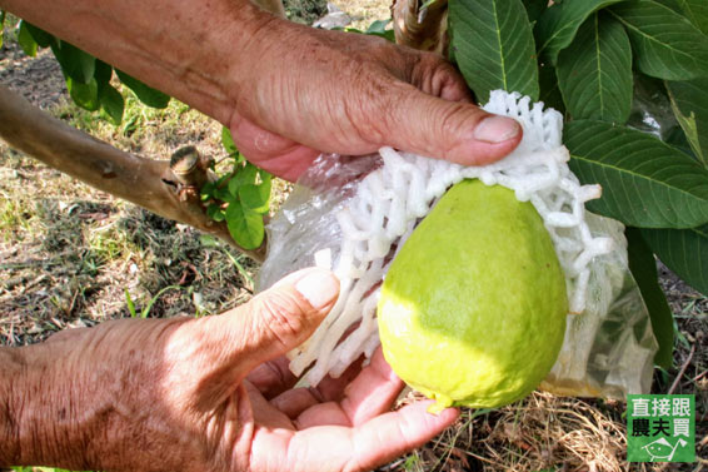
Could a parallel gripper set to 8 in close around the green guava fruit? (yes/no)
Yes

